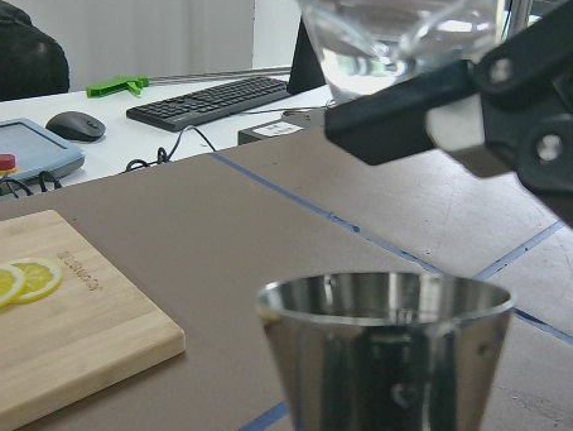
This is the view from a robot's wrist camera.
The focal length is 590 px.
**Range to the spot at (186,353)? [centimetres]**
approximately 43.1 cm

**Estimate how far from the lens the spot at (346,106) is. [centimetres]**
approximately 13.7 cm

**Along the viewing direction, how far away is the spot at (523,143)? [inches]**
approximately 4.1 in

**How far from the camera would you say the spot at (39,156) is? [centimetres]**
approximately 92.9 cm

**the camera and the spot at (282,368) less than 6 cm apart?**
no

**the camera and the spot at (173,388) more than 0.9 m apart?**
no

